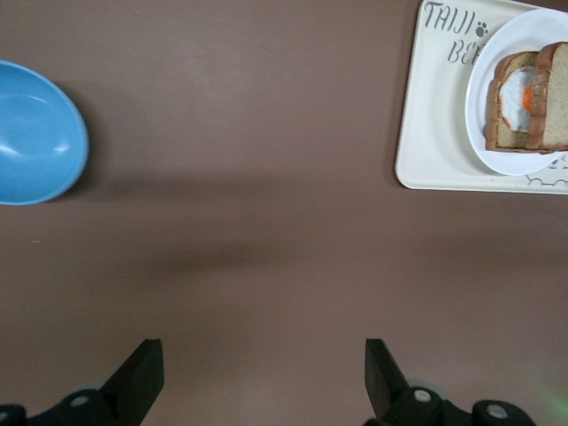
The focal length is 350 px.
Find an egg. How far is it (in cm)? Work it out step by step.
Pixel: (516, 88)
Opposite edges: (512, 129), (518, 68)
Size in the image = √((518 - 512)² + (129 - 68)²) = 61 px
Actual size ≈ 8.3 cm
Depth = focal length · actual size / size in the image = 350 · 8.3 / 61 = 47.6 cm
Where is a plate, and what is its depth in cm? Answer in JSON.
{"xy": [537, 28], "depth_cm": 46.8}
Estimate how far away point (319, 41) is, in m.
0.422
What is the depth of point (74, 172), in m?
0.354
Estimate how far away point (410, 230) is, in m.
0.532
